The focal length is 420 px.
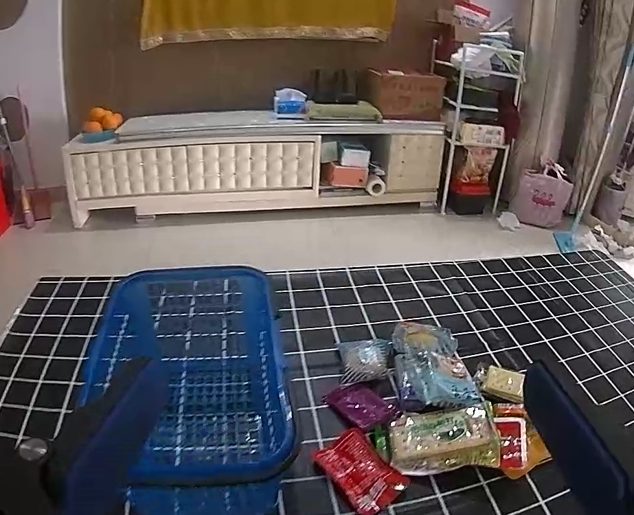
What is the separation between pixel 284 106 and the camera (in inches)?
67.18

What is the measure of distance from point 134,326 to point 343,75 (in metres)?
1.739

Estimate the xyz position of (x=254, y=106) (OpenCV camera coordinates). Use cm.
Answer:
(-30.7, -72.2, 191.9)

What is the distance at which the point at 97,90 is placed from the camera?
1756 mm

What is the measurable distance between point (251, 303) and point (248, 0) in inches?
64.83

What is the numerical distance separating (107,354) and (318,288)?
36.6cm

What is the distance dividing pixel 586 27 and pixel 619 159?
0.869 m

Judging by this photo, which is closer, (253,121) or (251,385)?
(251,385)

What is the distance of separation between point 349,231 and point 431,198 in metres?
0.491

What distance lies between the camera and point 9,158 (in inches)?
65.48

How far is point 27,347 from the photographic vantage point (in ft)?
1.606

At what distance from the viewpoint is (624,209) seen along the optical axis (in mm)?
2140

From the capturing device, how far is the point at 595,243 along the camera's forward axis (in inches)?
66.40

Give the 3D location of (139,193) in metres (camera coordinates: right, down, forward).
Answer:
(-0.769, -0.268, 1.695)

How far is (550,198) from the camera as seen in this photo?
1781 millimetres

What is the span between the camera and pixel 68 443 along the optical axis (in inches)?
2.81

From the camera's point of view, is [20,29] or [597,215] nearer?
[20,29]

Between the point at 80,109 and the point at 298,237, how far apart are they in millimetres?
1300

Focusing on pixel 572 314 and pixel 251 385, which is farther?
pixel 572 314

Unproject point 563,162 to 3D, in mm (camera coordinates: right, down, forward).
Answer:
(1298, -491, 1910)

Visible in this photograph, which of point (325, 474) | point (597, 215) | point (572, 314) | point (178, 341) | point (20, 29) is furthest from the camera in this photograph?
point (597, 215)

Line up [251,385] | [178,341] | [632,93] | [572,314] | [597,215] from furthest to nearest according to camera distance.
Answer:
[597,215]
[632,93]
[572,314]
[178,341]
[251,385]

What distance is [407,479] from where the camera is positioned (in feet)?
1.197
